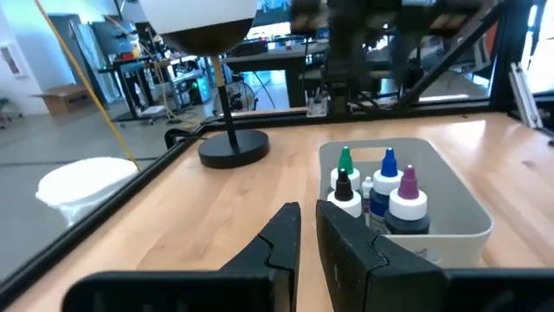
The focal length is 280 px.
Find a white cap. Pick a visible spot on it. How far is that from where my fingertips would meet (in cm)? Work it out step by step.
Where the fingertips would meet: at (305, 208), depth ≈ 11.0 cm
White cap: at (409, 209), depth ≈ 21.9 cm
Ahead = object depth - fingertip depth = 21.9 - 11.0 = 10.9 cm
Right of the fingertips ≈ 9.2 cm
Down from the fingertips ≈ 2.0 cm
Total distance = √(ahead² + right² + down²) = √(10.9² + 9.2² + 2.0²) = 14.4 cm
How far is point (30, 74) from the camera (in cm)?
474.3
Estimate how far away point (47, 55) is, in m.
4.854
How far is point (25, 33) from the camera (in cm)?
458.8
